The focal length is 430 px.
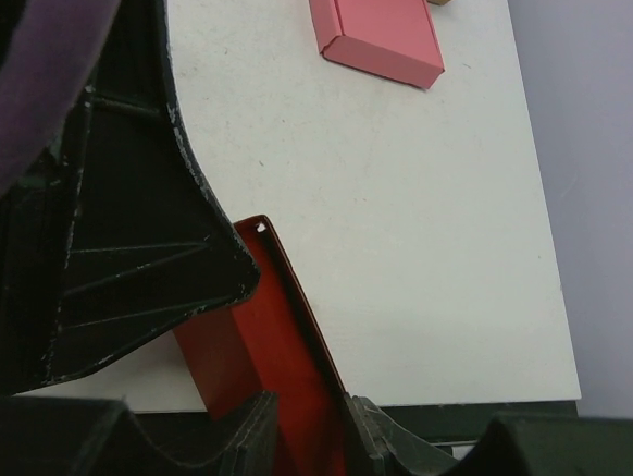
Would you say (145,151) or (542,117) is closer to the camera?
(145,151)

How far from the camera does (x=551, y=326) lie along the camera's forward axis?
41.0 centimetres

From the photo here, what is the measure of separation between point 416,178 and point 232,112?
0.16 meters

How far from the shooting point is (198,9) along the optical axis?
264 mm

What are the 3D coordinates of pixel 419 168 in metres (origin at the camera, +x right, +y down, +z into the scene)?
(0.084, -0.057, 0.351)

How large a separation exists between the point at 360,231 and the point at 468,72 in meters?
0.25

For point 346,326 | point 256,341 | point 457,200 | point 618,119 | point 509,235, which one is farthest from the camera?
point 618,119

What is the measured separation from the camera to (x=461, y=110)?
40.9 cm

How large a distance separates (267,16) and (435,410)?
30.0 centimetres

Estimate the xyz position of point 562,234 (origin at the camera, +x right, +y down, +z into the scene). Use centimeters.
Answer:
(30.4, -0.4, 52.8)

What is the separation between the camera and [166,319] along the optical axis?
12.0 centimetres

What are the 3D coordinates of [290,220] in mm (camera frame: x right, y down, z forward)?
(-16, -11, 267)

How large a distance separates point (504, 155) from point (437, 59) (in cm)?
13.8

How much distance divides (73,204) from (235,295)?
5.6cm

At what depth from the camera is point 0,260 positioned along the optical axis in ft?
0.26

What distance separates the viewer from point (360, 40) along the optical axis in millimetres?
303

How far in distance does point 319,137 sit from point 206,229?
0.20 m

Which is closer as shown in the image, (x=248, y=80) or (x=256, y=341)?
(x=256, y=341)

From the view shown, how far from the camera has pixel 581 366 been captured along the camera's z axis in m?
0.49

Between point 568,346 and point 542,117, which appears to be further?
point 542,117

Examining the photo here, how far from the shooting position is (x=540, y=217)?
44.6 cm

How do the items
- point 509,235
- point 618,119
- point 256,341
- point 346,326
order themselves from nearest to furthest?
point 256,341, point 346,326, point 509,235, point 618,119

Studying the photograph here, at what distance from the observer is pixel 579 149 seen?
52.4 centimetres
